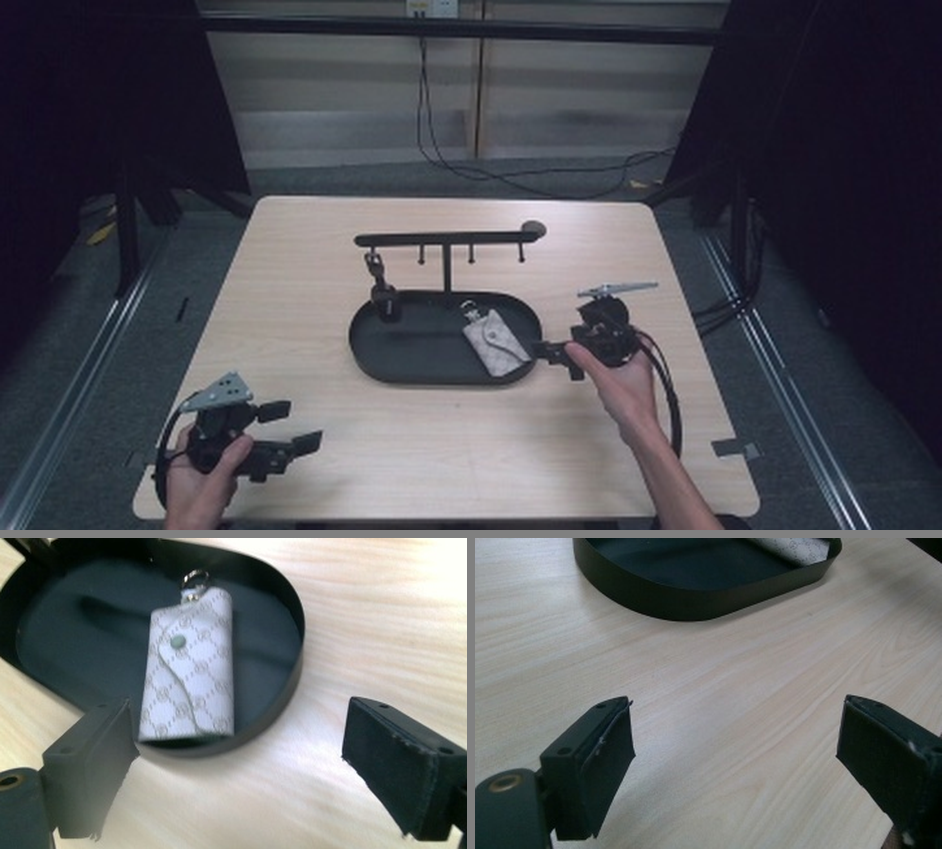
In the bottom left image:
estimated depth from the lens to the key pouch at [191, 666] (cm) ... 18
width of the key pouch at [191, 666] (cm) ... 6
